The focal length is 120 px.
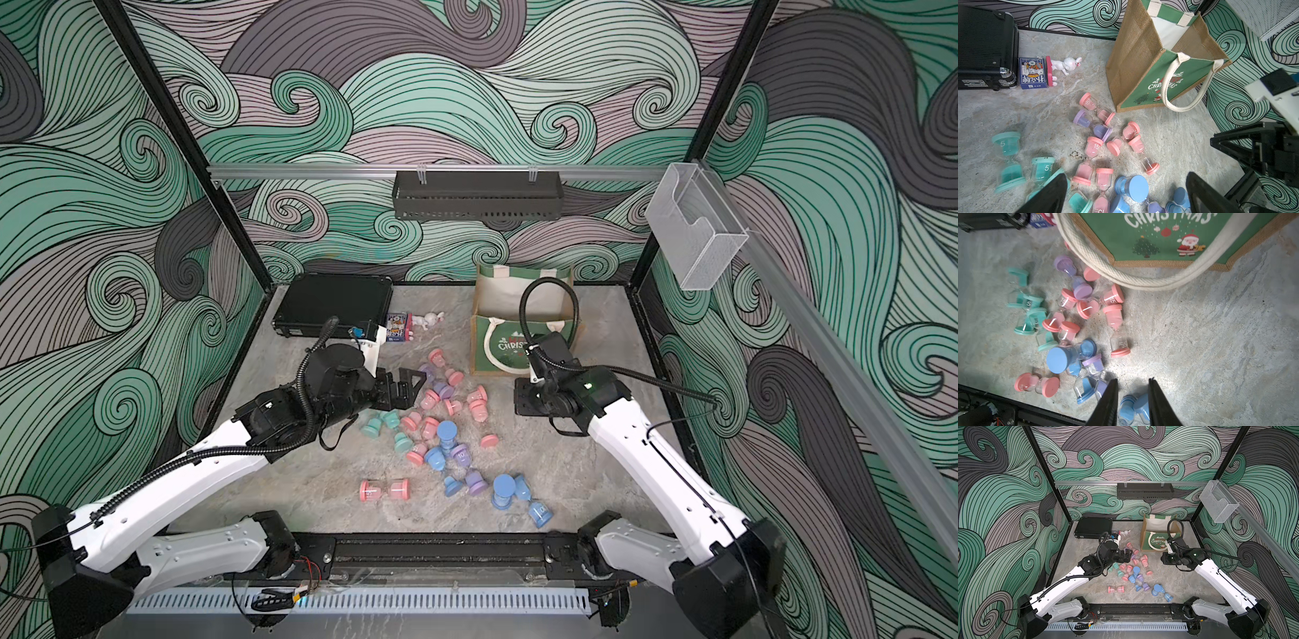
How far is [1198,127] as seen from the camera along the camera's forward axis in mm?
535

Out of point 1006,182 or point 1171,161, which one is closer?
point 1006,182

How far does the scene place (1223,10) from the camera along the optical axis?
1.818 feet

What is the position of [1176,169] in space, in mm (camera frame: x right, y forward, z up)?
(172, 402, -193)

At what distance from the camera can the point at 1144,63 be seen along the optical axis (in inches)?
10.33

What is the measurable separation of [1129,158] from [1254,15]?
642 millimetres

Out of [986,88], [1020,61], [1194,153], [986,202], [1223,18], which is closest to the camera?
[986,202]

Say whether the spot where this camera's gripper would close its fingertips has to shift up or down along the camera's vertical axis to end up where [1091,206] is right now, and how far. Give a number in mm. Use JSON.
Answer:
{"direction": "down", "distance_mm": 163}

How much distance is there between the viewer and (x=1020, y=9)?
0.39m

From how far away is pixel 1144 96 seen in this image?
1.300 ft

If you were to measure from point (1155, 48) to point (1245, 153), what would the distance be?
0.773 ft

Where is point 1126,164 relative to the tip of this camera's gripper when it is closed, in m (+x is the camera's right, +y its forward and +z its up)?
(0.003, 0.253, -0.102)

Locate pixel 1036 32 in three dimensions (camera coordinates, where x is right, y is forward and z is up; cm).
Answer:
(-31.0, 41.3, 24.6)

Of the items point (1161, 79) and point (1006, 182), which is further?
point (1161, 79)

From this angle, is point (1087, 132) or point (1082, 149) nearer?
point (1082, 149)

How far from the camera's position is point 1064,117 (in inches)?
13.16

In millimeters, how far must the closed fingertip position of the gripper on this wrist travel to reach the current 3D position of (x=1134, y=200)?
181

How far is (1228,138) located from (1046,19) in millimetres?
640

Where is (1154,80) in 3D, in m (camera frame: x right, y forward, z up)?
(0.076, 0.315, 0.070)

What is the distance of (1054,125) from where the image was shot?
1.039ft

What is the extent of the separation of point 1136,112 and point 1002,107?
1.206 feet

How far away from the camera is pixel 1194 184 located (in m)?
0.08

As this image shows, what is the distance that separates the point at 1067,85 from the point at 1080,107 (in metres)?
0.08

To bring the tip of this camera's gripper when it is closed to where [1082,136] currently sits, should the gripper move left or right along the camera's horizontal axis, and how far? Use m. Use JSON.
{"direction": "left", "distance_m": 0.122}

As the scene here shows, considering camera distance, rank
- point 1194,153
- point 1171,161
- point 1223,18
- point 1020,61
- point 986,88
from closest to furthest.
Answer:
point 986,88
point 1020,61
point 1171,161
point 1194,153
point 1223,18

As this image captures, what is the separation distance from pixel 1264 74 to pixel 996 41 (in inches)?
35.17

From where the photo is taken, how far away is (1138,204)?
0.32 m
